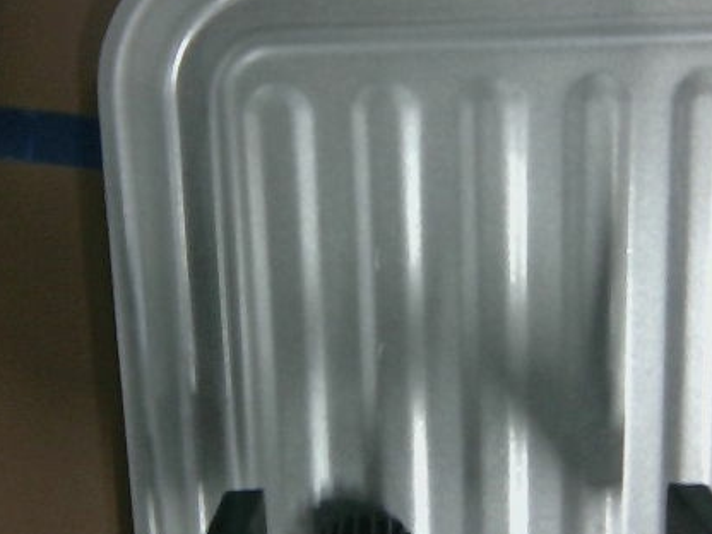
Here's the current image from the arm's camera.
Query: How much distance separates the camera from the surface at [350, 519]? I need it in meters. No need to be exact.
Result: 0.17 meters
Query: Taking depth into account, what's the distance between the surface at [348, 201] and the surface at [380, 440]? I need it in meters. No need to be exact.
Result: 0.05 meters
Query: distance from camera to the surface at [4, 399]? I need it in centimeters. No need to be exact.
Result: 17 centimeters
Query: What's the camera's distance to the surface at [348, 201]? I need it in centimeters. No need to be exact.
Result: 16 centimeters
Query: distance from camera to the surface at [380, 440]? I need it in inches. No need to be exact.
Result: 6 inches
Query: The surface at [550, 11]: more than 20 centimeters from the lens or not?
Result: no
